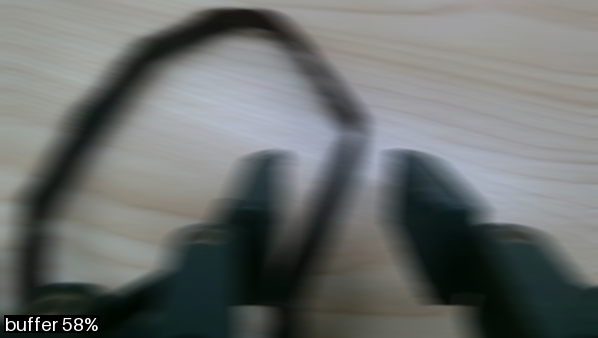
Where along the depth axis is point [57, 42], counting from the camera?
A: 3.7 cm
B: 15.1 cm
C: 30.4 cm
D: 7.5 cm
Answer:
B: 15.1 cm
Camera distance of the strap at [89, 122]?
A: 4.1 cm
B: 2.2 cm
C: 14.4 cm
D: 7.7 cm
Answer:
C: 14.4 cm
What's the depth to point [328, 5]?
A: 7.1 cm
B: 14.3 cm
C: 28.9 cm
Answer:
B: 14.3 cm
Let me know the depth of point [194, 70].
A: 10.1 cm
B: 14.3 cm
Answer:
B: 14.3 cm
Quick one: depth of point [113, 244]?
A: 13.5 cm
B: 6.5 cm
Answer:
A: 13.5 cm
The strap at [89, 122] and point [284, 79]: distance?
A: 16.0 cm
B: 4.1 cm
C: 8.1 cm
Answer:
C: 8.1 cm
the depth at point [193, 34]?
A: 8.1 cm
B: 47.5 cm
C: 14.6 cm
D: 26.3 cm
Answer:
C: 14.6 cm
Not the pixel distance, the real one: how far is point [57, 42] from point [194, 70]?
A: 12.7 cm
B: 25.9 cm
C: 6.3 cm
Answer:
C: 6.3 cm
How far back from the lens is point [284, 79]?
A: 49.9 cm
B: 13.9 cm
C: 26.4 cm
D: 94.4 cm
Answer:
B: 13.9 cm
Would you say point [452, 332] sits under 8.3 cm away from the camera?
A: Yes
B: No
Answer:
B: No
